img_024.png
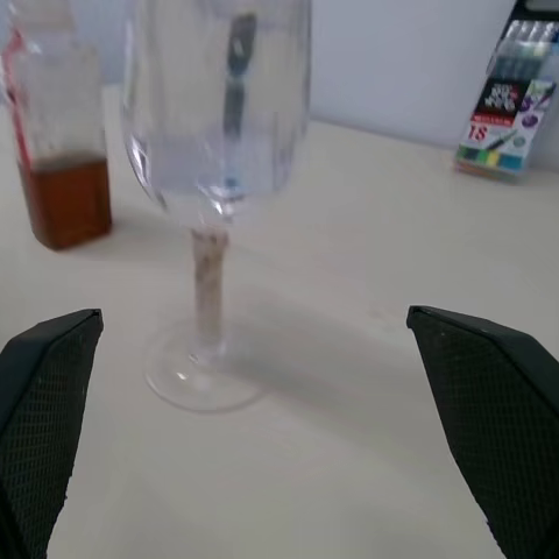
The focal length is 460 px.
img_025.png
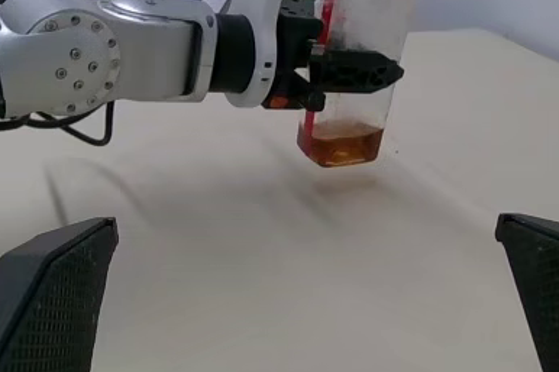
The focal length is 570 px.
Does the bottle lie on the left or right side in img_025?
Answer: Right
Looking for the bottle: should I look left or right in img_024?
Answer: Left
